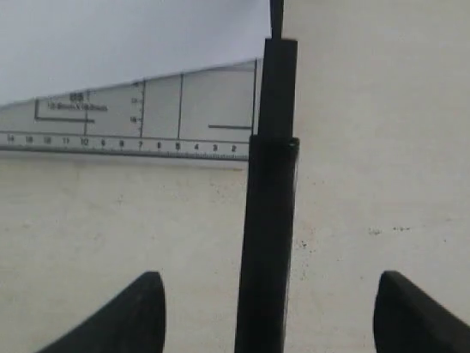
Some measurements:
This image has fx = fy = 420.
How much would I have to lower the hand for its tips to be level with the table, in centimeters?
The tips are 13.4 cm up.
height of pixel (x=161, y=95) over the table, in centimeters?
It's 3.7 cm up.
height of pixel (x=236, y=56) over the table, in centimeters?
Its height is 3.7 cm.
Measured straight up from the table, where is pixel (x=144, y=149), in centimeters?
Its height is 3.7 cm.
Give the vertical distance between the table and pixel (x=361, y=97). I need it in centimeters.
Its height is 0.0 cm.
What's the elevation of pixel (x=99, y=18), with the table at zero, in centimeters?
It's 3.6 cm up.
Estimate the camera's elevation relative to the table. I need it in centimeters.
It's 25.5 cm up.
